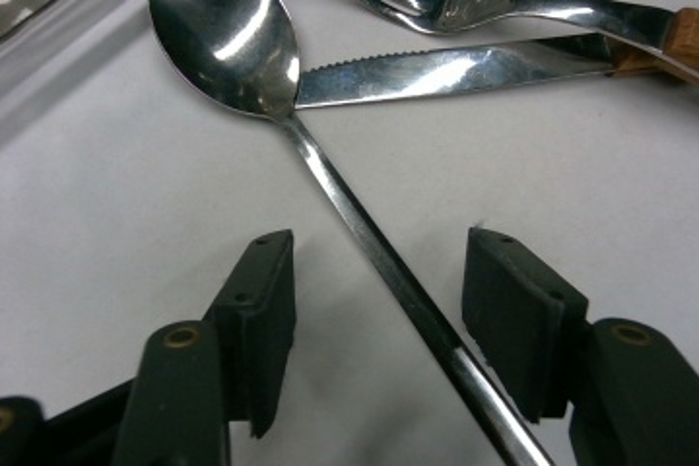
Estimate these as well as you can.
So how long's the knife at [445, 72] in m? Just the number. 0.096
